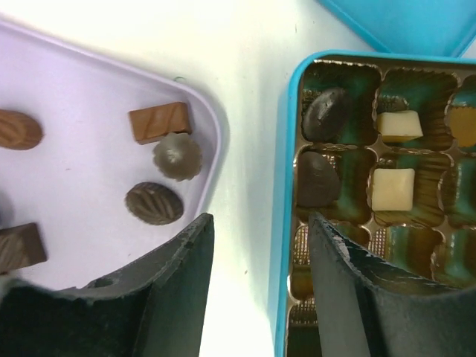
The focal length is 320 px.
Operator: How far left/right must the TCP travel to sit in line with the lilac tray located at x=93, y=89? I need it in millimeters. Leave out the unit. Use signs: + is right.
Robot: -106
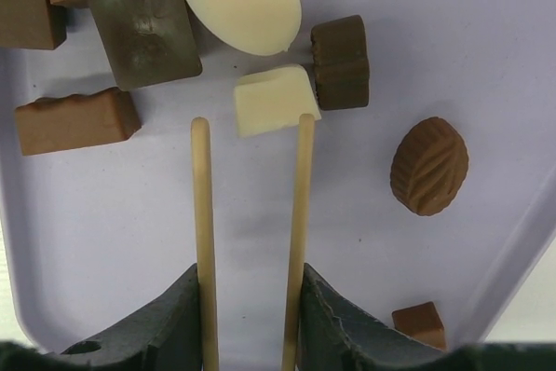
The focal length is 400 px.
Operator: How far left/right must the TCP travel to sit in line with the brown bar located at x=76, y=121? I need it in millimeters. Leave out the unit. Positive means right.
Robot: -55
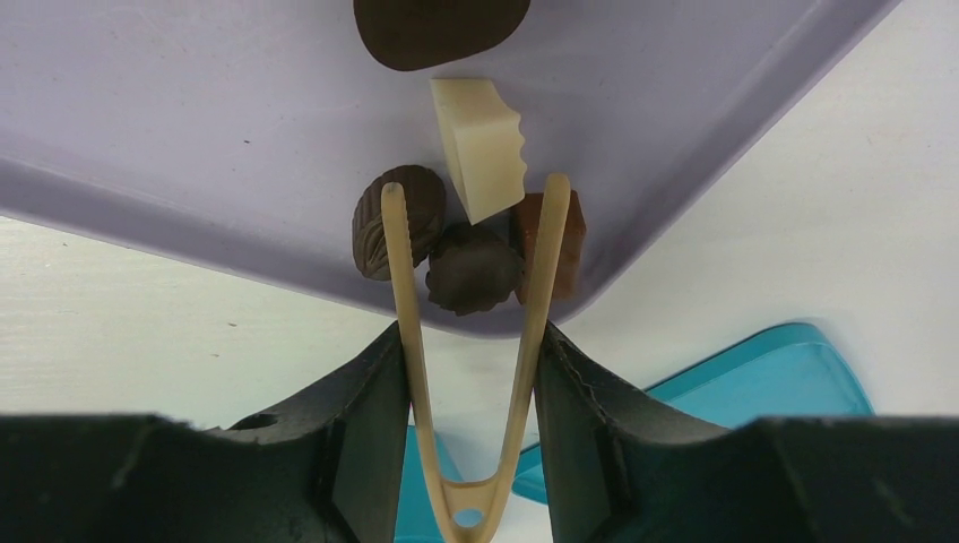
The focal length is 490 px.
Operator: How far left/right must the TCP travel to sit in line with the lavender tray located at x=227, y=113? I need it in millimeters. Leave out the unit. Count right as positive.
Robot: -60
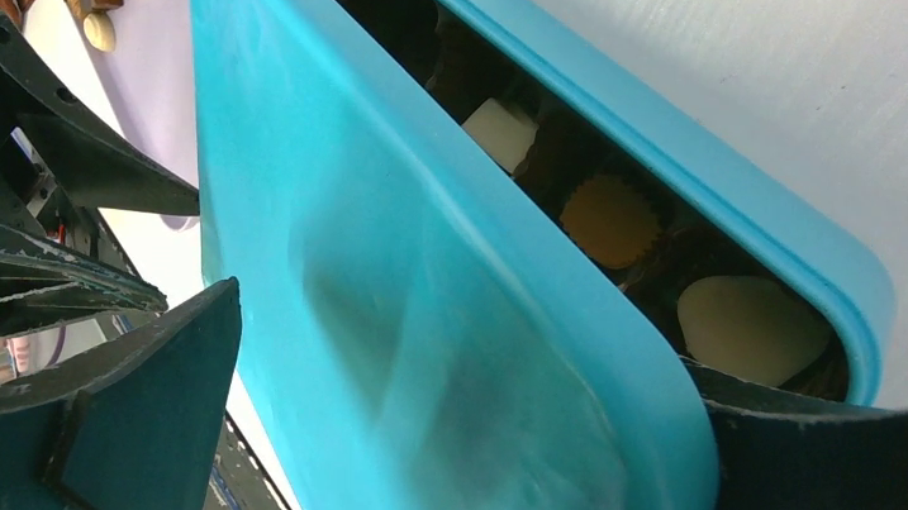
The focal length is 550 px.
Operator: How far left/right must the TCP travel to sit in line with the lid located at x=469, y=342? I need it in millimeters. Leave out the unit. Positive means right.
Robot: 16
